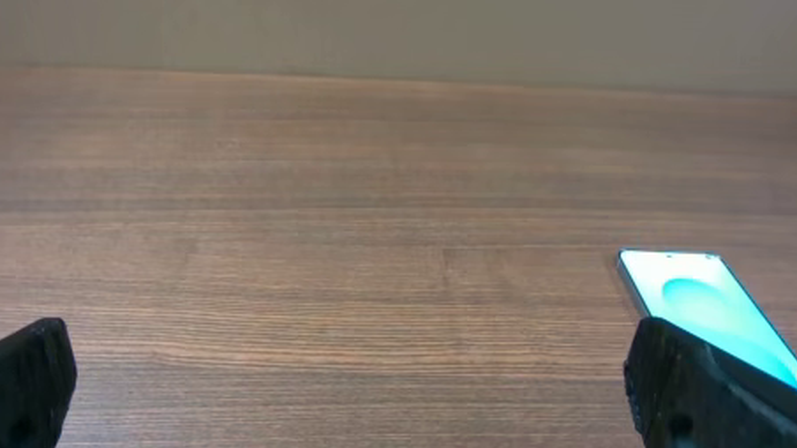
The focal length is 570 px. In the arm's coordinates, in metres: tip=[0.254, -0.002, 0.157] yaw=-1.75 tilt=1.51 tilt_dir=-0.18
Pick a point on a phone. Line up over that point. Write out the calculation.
Phone: pixel (685, 288)
Going straight down, the gripper lands: below the picture
Offset right in the picture: about 0.214 m
Offset up in the picture: about 0.197 m
Picture right, in the arm's axes = (cos(yaw), sin(yaw)) = (cos(-1.75), sin(-1.75)) = (-0.178, -0.984)
Picture up, in the arm's axes = (-sin(yaw), cos(yaw)) = (0.984, -0.178)
Move = offset right * picture right + offset up * picture up = 0.214 * (-0.178, -0.984) + 0.197 * (0.984, -0.178) = (0.156, -0.246) m
New position = tip + move = (0.254, -0.002) + (0.156, -0.246) = (0.410, -0.248) m
Distance to move = sqrt(0.156^2 + (-0.246)^2) = 0.291 m
Lined up before moving (within 0.02 m)? 0.291 >= 0.02, so no
